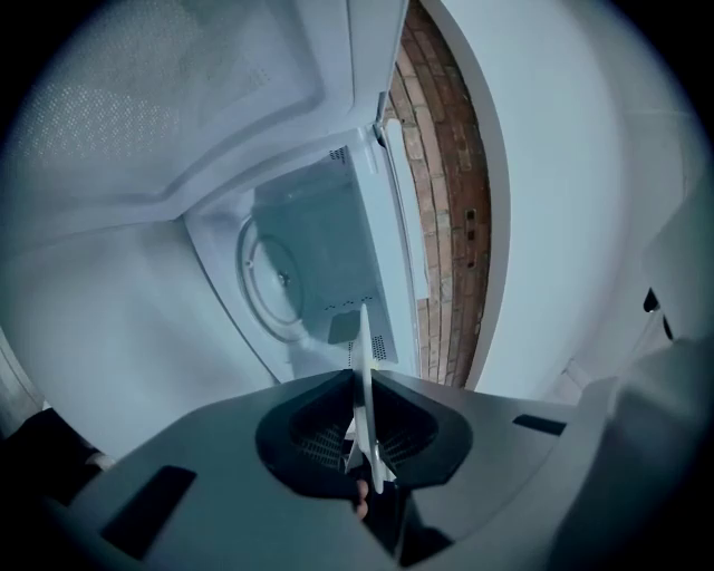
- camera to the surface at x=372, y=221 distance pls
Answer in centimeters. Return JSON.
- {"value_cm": 15.7}
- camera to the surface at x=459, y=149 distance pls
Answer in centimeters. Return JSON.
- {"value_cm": 42.9}
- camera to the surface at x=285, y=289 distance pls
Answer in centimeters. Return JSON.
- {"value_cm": 30.9}
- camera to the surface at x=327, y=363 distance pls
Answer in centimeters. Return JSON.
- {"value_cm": 26.3}
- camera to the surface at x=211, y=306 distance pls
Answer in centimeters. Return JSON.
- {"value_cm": 18.0}
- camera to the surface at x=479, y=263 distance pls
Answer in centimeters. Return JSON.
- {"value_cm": 59.9}
